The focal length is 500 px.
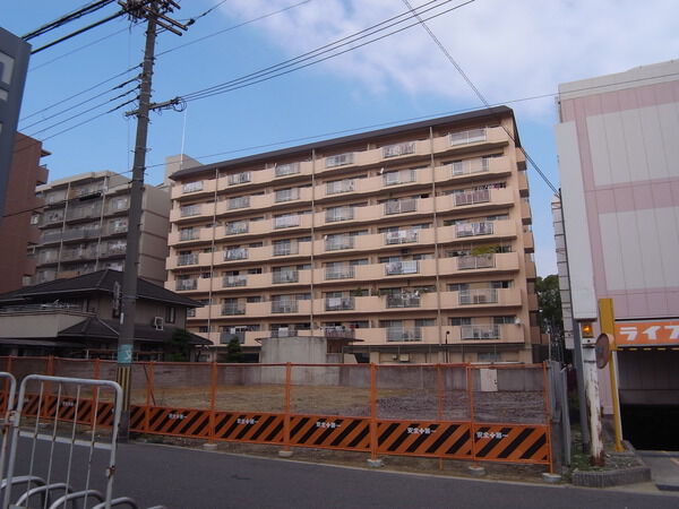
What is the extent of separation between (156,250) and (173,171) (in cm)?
909

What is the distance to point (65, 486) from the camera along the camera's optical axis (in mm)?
4645

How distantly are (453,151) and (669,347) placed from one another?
24.8 meters

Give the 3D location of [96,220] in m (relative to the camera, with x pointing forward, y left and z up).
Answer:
(50.69, 24.56, 3.49)

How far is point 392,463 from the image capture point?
920cm

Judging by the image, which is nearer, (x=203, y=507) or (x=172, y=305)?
(x=203, y=507)

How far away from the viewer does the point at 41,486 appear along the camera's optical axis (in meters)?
4.95

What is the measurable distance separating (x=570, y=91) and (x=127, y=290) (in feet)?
50.5

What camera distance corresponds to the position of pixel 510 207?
1344 inches

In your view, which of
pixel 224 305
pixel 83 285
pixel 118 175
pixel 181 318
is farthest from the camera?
pixel 118 175

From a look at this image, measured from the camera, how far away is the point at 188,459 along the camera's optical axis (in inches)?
359

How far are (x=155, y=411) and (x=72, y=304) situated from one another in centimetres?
2137

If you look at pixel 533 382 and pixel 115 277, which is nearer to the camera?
pixel 533 382

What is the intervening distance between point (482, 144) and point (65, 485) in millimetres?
34502

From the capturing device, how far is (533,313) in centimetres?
3534

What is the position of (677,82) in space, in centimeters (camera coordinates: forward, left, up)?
(1588, -1071, 547)

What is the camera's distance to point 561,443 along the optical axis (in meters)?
9.44

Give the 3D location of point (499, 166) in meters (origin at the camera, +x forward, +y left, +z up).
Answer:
(34.16, -10.92, 5.98)

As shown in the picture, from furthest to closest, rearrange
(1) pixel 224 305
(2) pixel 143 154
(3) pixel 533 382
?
(1) pixel 224 305 → (3) pixel 533 382 → (2) pixel 143 154

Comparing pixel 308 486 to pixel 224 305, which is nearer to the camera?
pixel 308 486

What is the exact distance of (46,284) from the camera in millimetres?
32219

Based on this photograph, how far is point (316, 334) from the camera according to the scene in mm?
36781

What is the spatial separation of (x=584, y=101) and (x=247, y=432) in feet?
49.4
